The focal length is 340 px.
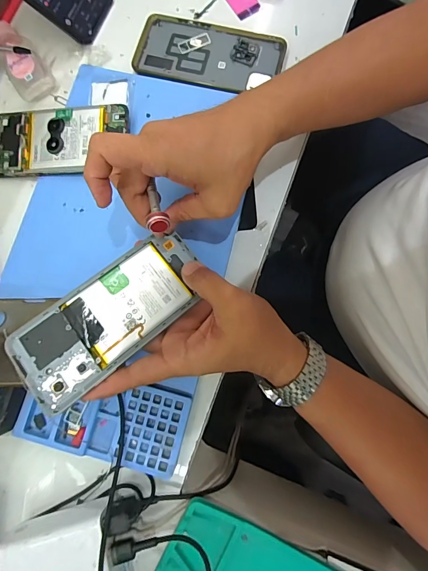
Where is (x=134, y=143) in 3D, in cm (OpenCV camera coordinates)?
(-5.4, -10.1, 22.6)

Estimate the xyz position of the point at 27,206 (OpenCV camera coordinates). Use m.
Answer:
(-0.200, -0.091, 0.374)

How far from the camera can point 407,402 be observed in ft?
1.125

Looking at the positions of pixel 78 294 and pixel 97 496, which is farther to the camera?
pixel 97 496

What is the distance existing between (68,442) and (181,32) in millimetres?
445

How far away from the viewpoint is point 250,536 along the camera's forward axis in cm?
33.2

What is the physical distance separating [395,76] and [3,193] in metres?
0.419

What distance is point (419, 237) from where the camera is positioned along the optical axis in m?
0.288

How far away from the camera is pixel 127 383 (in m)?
0.285

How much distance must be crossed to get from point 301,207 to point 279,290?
0.191 meters

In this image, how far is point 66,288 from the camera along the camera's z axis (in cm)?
35.4

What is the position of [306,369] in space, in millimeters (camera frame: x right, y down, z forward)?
(80, 67, 298)

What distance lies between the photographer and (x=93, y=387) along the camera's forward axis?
0.953ft

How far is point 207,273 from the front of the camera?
285 mm

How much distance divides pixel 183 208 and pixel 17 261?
0.657 ft

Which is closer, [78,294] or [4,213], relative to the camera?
[78,294]

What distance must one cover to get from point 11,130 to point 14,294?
0.180 m

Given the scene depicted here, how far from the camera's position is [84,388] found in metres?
0.290

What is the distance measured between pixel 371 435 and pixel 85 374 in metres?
0.245

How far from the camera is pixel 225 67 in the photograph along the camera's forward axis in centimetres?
35.1

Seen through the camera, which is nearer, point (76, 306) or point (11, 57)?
point (76, 306)
